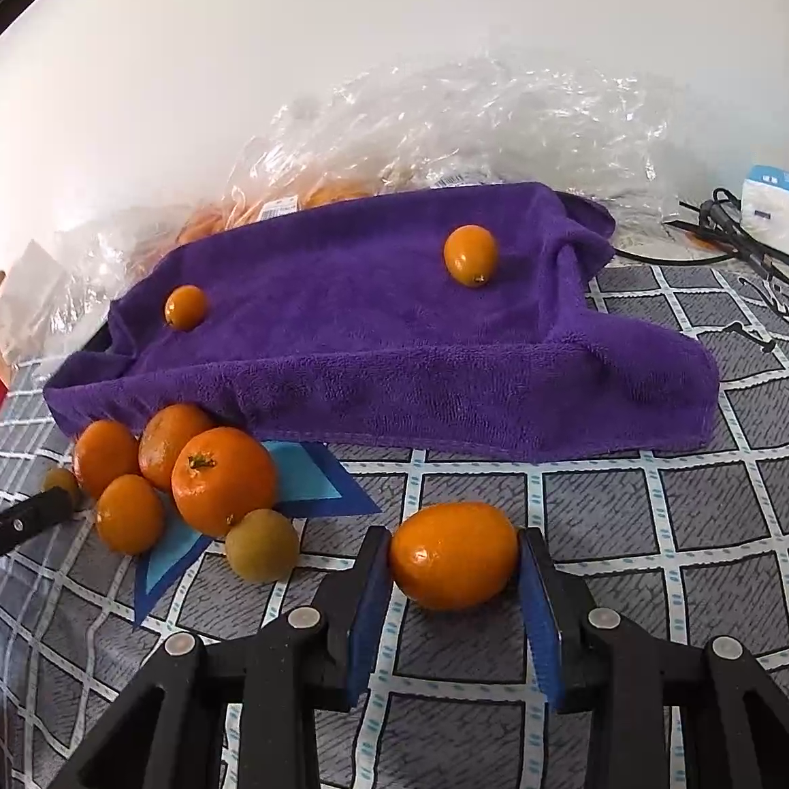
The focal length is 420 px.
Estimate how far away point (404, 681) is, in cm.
10.2
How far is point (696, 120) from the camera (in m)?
0.296
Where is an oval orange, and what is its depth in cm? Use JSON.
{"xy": [453, 555], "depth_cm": 10.2}
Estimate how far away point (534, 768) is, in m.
0.081
